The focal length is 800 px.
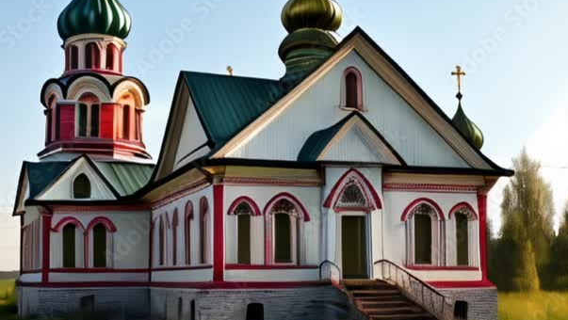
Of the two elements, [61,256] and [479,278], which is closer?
[479,278]

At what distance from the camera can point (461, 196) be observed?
2588cm

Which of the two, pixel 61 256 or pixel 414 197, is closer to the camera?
pixel 414 197

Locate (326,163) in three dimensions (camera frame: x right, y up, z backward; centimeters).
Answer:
(122, -9, -2327)

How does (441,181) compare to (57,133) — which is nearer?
(441,181)

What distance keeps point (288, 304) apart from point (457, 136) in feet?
25.8

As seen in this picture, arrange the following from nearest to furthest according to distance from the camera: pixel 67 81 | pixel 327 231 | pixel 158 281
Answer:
pixel 327 231
pixel 158 281
pixel 67 81

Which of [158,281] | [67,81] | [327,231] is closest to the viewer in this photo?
[327,231]

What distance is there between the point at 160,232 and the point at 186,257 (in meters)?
4.93

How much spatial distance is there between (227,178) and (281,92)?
6033mm

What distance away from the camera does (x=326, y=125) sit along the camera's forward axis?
24.6 meters

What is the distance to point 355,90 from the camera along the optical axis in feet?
82.8

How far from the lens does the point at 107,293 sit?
32.5 meters

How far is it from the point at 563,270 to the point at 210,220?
30842mm

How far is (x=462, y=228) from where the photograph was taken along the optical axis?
85.7 feet

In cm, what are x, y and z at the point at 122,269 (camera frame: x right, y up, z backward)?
(-666, -453, -3289)

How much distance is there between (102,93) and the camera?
123ft

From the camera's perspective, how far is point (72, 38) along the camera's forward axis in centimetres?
3875

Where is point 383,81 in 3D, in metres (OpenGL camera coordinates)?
(3.17, 2.51, -25.77)

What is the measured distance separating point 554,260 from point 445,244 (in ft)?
85.6

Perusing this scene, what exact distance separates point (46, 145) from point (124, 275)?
9.06 meters

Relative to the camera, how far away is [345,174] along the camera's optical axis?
2369 cm

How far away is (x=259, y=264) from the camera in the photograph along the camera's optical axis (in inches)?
907
